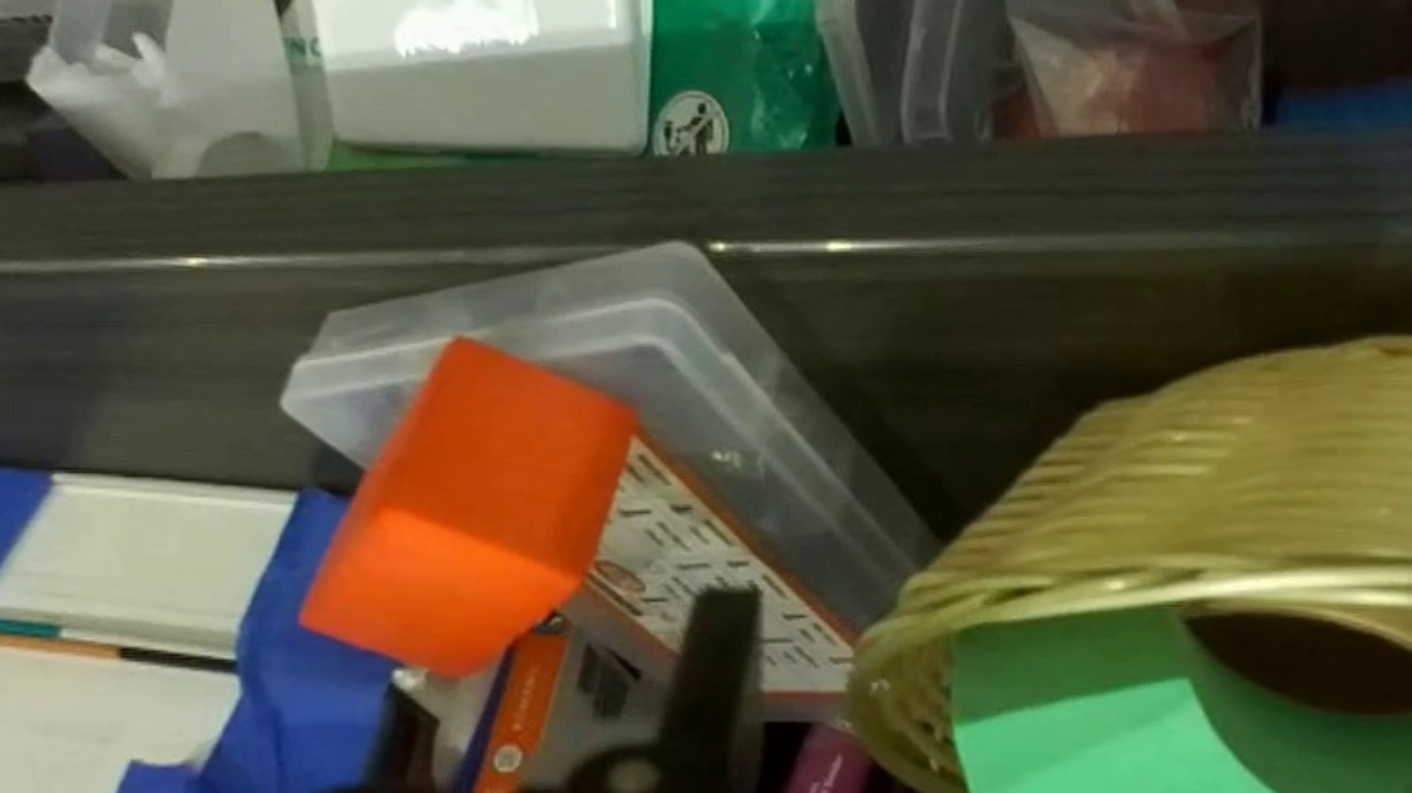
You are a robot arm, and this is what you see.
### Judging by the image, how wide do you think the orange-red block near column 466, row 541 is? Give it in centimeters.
3.9

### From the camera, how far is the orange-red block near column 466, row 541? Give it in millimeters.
224

